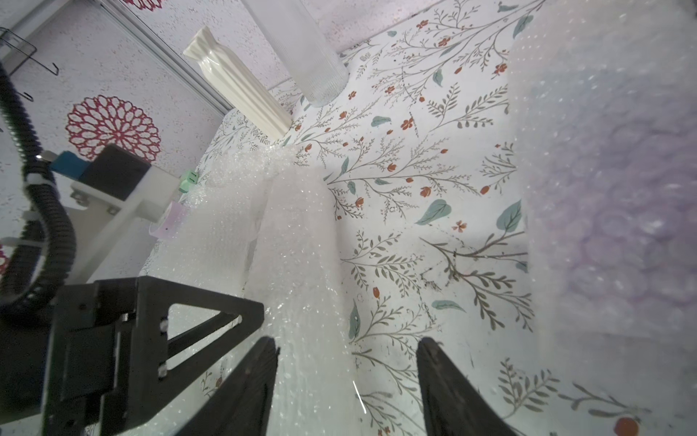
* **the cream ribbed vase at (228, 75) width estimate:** 2.3 inches.
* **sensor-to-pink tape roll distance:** 21.1 inches.
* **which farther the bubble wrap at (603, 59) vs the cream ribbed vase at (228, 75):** The cream ribbed vase.
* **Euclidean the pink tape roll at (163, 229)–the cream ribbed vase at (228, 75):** 14.0 inches.
